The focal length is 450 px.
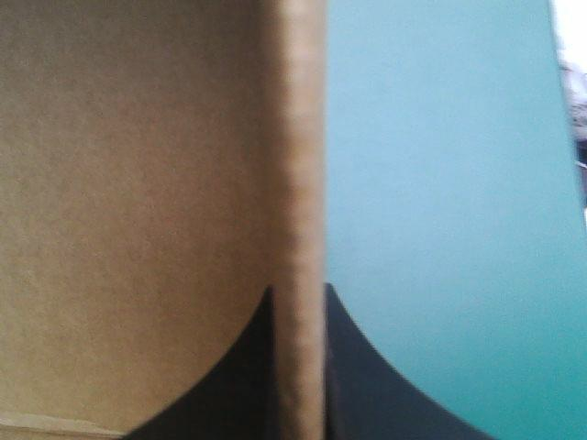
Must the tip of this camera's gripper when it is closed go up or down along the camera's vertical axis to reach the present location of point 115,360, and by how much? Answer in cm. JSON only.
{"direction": "down", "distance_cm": 3.5}

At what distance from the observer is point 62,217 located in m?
0.180

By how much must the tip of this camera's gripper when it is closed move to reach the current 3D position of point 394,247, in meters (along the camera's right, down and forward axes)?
(0.062, -0.002, 0.158)

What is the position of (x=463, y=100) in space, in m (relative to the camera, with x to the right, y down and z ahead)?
(0.110, -0.063, 0.294)

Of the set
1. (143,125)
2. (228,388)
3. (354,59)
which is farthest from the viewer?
(354,59)

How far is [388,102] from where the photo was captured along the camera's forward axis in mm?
289

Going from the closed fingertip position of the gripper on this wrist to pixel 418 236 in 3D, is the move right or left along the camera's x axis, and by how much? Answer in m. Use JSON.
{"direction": "right", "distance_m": 0.077}

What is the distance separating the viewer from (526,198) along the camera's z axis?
0.964ft

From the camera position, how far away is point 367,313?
27.6 centimetres

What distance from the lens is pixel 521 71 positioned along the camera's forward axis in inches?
11.76

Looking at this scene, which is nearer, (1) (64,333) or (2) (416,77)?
(1) (64,333)

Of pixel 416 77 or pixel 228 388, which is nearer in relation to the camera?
pixel 228 388

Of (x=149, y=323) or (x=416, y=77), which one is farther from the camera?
(x=416, y=77)

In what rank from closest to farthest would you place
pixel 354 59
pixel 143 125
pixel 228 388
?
pixel 228 388 → pixel 143 125 → pixel 354 59

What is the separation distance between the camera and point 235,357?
84mm

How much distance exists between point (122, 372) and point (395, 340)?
0.520 feet

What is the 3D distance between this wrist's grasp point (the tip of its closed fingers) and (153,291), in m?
0.083

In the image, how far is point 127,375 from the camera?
0.622 feet

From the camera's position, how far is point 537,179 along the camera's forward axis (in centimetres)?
29.6

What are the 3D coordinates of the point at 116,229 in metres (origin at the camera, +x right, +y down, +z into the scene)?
(-0.069, 0.012, 0.179)

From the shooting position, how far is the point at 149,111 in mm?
169

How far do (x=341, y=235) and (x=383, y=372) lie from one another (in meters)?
0.200

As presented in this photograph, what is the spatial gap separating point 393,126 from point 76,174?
0.189m

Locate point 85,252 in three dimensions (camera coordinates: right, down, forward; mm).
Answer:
(-82, 22, 182)

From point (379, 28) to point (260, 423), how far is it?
274 mm

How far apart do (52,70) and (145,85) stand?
0.114 ft

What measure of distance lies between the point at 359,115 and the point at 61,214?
0.592 feet
